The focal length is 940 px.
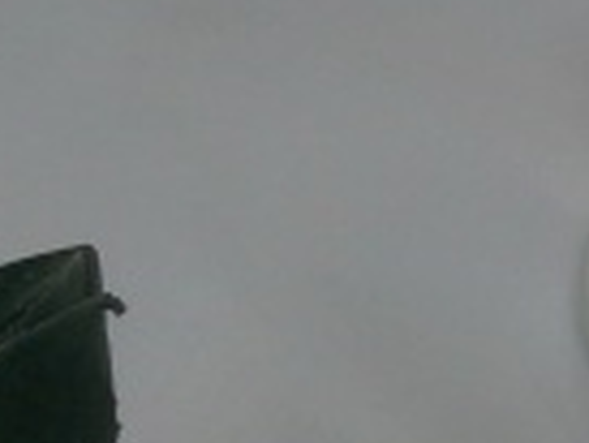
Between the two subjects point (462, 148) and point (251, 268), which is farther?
point (462, 148)

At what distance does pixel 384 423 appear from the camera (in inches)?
9.29

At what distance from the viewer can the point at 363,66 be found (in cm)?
35.5

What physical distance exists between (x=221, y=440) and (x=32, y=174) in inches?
5.19

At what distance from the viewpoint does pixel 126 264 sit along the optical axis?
291mm

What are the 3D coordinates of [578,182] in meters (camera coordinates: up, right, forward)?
(0.013, 0.092, 0.292)

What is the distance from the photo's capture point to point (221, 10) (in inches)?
15.59

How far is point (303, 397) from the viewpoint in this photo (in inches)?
9.68

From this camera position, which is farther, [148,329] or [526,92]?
[526,92]

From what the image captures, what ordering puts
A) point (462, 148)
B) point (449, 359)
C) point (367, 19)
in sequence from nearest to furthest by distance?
point (449, 359)
point (462, 148)
point (367, 19)

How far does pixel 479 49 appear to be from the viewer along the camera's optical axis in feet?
1.166

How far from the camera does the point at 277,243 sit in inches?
11.41

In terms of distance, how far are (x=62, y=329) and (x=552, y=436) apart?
172mm

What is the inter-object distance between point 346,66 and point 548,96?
7.8 cm

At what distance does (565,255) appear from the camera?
0.270 m

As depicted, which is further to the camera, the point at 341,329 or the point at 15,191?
the point at 15,191

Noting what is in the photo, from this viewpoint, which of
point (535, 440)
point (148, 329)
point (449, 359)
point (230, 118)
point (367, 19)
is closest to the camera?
point (535, 440)

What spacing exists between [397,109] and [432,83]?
19 mm

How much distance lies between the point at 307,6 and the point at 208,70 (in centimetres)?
5.6

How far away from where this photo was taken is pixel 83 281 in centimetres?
8.6

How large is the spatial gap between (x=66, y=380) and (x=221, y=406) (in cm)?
16.9

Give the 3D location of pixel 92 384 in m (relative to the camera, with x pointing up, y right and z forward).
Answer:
(-0.014, -0.017, 0.085)

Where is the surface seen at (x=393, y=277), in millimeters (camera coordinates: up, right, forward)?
(-16, 29, 272)
